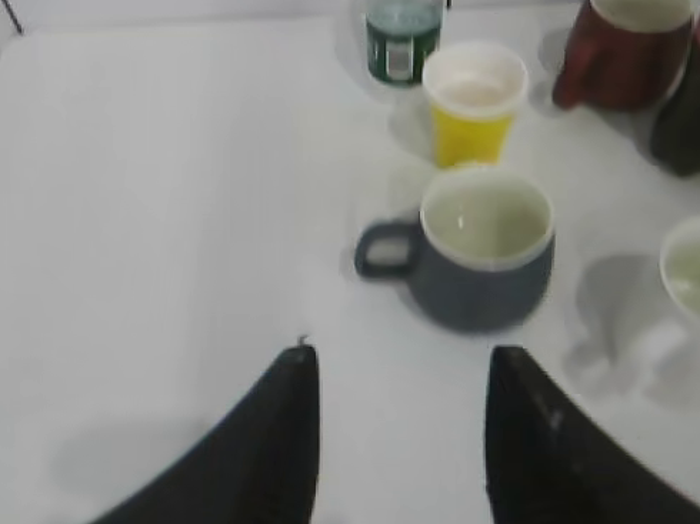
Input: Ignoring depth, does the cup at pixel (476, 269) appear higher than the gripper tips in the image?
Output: yes
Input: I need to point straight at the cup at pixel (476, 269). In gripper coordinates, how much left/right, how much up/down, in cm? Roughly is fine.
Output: right 5, then down 9
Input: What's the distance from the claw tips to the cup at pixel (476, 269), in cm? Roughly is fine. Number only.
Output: 27
